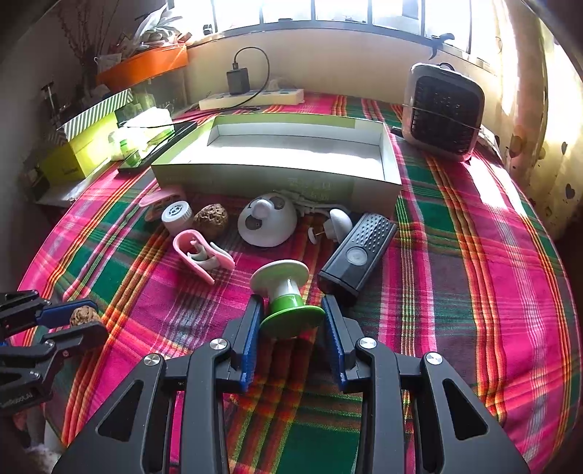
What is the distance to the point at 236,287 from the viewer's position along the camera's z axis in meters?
0.143

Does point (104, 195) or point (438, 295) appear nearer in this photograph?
point (438, 295)

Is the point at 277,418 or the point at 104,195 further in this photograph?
the point at 104,195

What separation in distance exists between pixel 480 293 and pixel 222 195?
0.790ft

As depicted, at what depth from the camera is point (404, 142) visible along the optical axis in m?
0.281

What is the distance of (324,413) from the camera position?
9.0cm

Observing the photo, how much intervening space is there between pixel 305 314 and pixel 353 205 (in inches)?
4.26

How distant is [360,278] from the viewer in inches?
4.67

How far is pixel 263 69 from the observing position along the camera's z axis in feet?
1.537

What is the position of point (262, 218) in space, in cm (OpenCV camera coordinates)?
(-1.9, -1.8, 15.7)

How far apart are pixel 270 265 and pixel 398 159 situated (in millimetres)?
231

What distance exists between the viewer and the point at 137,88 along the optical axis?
0.368 meters

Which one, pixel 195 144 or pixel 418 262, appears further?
pixel 195 144

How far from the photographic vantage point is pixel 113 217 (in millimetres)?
206

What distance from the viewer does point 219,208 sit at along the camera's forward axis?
0.164m

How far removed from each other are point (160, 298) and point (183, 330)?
3.3 centimetres

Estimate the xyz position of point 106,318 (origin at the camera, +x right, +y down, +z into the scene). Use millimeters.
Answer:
(-144, 59, 126)

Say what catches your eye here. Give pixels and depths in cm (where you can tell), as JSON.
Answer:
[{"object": "green-and-white spool", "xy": [287, 287], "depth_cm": 11.3}, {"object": "walnut", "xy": [84, 315]}, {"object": "white cap", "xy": [177, 215], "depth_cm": 16.5}, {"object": "small fan heater", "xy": [442, 113], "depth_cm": 20.7}, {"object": "open cardboard box", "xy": [276, 182], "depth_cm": 17.7}, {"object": "black remote", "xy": [359, 255], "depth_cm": 12.8}]
